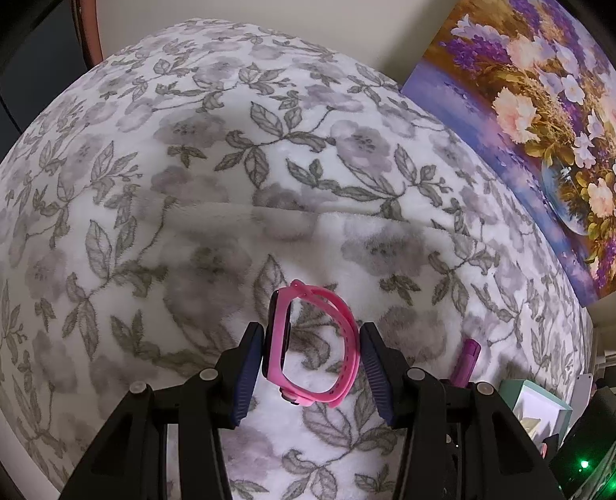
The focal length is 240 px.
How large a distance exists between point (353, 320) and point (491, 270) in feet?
0.630

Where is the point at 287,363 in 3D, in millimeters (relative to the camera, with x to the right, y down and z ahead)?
(-14, 72, 144)

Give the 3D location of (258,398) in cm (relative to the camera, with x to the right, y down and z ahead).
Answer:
(-3.2, 9.4, 13.2)

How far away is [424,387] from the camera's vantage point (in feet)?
0.207

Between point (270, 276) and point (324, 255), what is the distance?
4.1 cm

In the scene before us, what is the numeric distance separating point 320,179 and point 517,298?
261 mm

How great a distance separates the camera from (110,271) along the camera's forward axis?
135 mm

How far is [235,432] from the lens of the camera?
0.395 ft

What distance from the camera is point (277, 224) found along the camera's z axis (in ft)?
0.544

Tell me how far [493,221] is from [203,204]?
30.7cm

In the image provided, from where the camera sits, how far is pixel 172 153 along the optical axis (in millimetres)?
178

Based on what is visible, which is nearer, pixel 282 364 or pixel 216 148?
pixel 282 364

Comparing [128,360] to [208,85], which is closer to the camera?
[128,360]

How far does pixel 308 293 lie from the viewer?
0.118 m

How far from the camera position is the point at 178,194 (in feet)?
0.548

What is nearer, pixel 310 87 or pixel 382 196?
pixel 382 196

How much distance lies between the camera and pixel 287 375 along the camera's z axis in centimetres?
14.1

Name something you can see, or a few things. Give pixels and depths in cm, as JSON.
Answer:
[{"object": "pink watch", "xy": [310, 351], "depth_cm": 15.0}, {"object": "lighter", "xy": [467, 359], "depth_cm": 16.0}, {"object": "floral blanket", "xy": [231, 192], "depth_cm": 17.6}]
